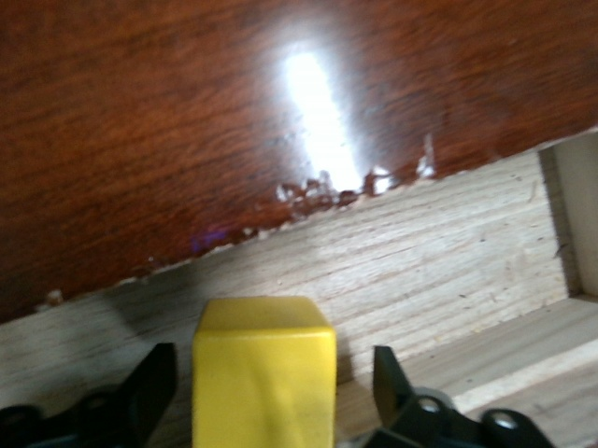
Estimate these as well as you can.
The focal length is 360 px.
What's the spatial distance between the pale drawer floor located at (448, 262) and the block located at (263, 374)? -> 11.8 cm.
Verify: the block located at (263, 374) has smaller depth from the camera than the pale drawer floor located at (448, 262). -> Yes.
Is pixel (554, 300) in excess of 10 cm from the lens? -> Yes.
